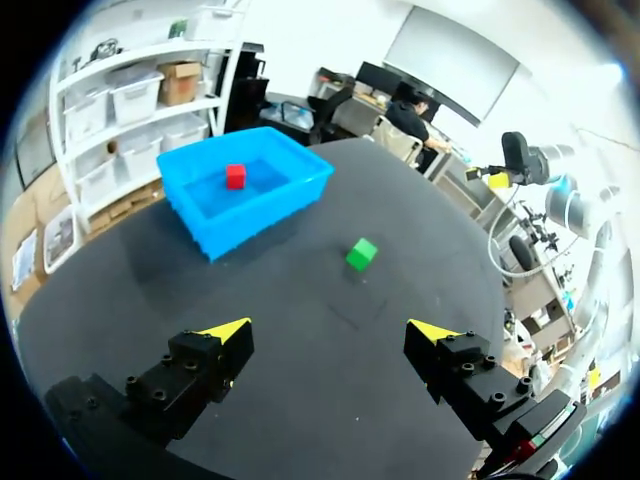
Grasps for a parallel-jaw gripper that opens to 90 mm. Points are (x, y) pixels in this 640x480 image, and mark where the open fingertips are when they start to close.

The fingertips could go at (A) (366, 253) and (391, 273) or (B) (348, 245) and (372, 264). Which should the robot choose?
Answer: B

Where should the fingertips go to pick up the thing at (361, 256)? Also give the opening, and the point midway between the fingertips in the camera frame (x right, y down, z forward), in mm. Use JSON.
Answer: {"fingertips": [[345, 247], [372, 267]], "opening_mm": 50, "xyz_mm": [45, 19, 313]}

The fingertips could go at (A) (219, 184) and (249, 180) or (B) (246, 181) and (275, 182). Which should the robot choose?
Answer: A

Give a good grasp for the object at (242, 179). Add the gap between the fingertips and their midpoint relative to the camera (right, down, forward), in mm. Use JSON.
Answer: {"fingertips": [[219, 182], [249, 182]], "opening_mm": 52, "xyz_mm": [-155, -102, 312]}

